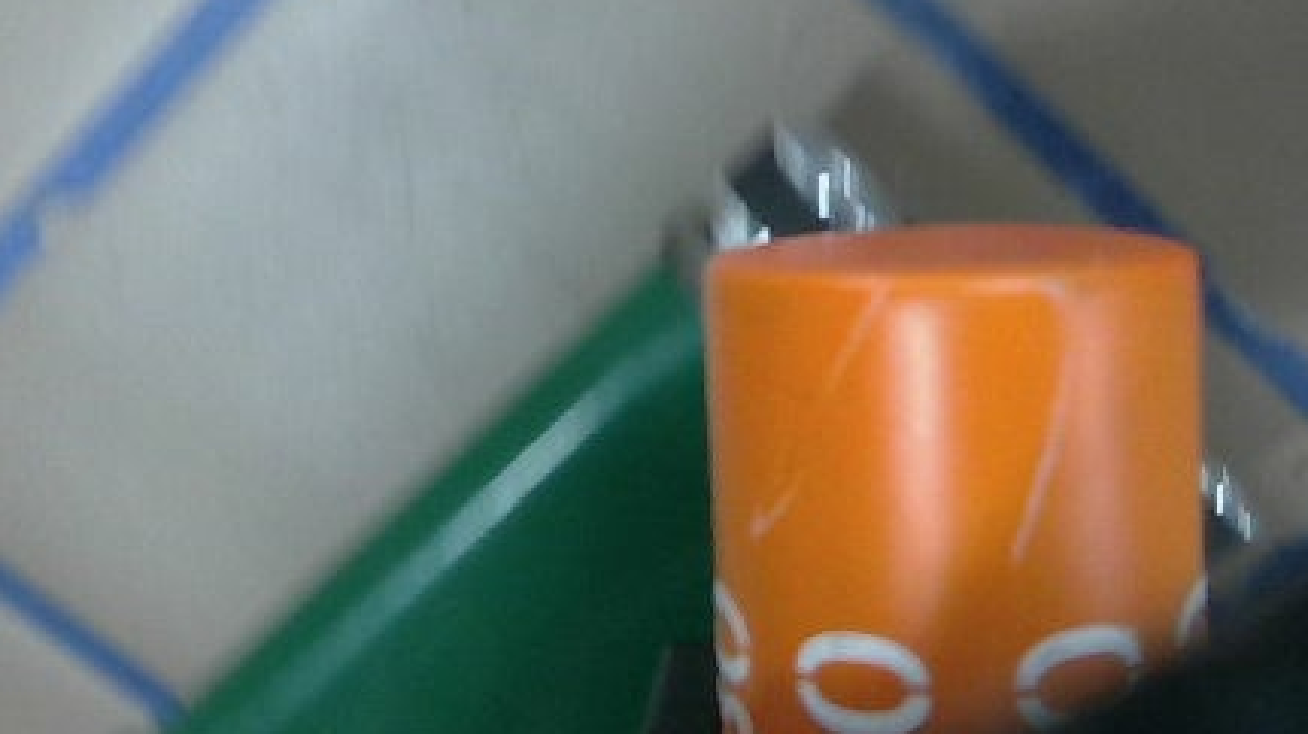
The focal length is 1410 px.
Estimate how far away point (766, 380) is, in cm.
12.2
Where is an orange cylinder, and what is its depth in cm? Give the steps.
Position in the image: (954, 410)
Edges: (717, 546), (1199, 531)
Apparent size = √((1199 − 717)² + (546 − 531)²) = 482 px
True size ≈ 4.3 cm
Distance from the camera = focal length × true size ÷ apparent size = 1410 × 4.3 ÷ 482 = 12.6 cm
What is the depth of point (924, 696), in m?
0.118
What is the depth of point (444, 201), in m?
0.285
